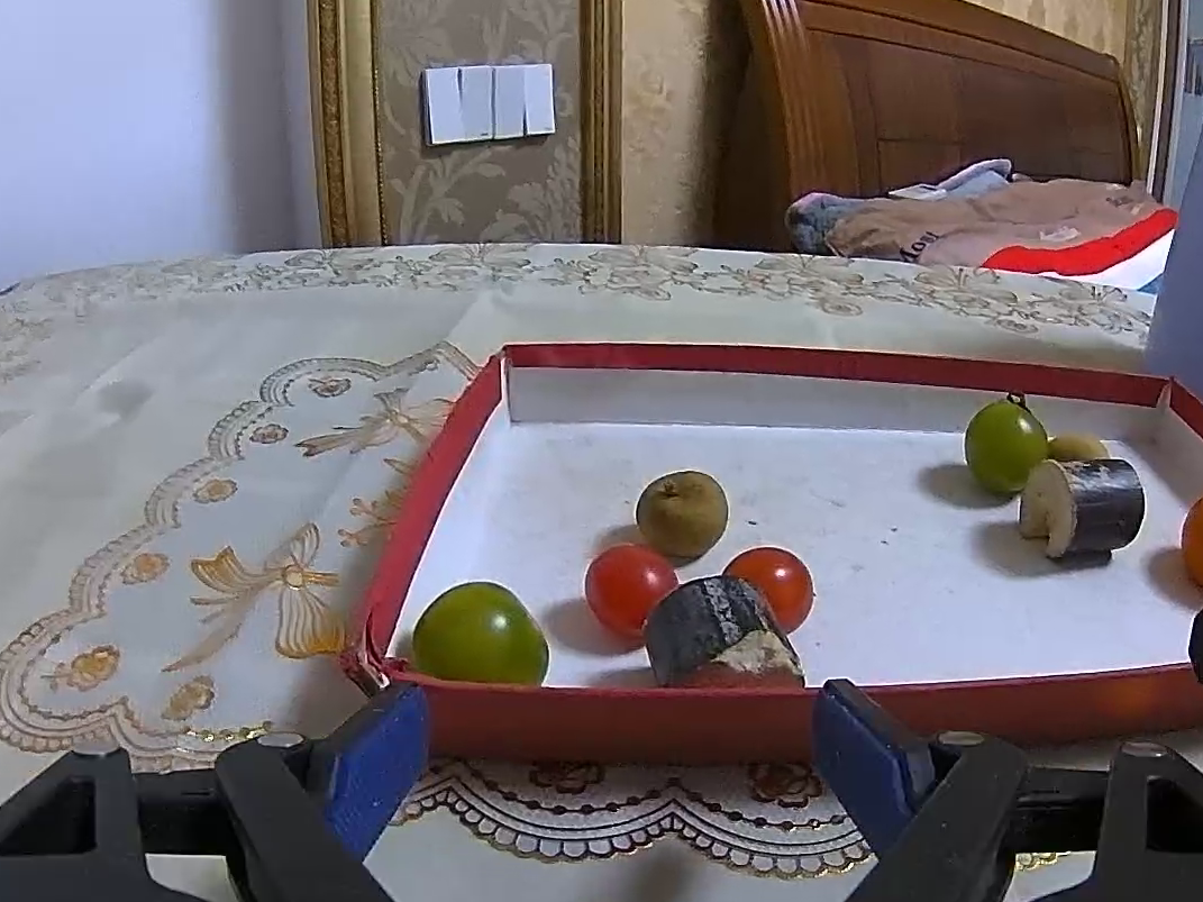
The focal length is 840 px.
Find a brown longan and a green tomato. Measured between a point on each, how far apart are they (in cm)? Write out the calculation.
Brown longan: pixel (682, 513), depth: about 26.3 cm
Green tomato: pixel (480, 635), depth: about 19.6 cm
Difference in the image plane: about 5.9 cm
Depth difference = 26.3 - 19.6 = 6.7 cm
Distance = sqrt(difference in the image plane^2 + depth difference^2) = sqrt(5.9^2 + 6.7^2) = 8.9 cm
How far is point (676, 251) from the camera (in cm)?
62.6
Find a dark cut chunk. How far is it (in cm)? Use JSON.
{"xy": [721, 635], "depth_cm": 19.1}
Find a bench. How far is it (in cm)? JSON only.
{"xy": [70, 466], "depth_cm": 32.5}
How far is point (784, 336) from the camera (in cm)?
46.1
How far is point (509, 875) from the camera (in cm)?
17.2
